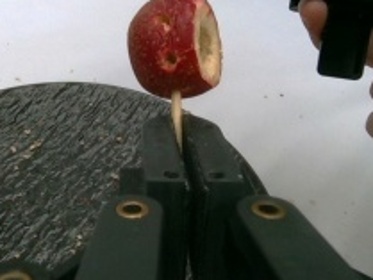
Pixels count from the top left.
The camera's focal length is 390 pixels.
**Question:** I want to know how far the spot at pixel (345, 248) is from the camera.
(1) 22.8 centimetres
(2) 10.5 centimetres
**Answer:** 1

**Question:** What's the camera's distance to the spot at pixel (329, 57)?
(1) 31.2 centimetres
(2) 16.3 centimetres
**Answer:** 2

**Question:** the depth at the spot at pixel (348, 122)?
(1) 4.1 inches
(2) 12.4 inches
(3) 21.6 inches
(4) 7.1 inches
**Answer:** 2

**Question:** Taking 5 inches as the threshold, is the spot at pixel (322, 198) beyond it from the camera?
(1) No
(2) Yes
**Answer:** 2

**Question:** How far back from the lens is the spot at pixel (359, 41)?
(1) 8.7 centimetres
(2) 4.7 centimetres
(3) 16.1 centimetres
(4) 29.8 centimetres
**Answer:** 3

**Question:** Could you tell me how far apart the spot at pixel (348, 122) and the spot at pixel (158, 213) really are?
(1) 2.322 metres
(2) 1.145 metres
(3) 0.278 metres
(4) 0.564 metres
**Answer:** 3

